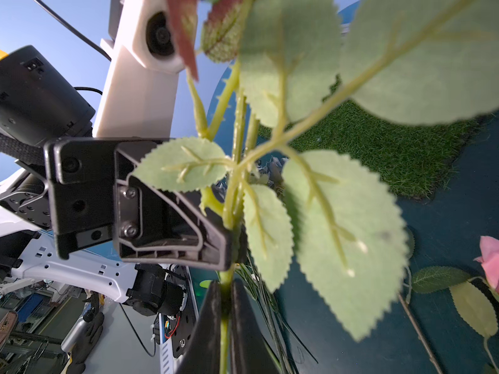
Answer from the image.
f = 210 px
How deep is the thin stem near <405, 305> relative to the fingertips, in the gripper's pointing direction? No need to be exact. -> Still 10 centimetres.
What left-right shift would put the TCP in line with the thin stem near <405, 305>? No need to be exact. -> Approximately 22 centimetres right.
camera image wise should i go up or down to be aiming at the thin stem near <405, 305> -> Head down to aim at the thin stem near <405, 305>.
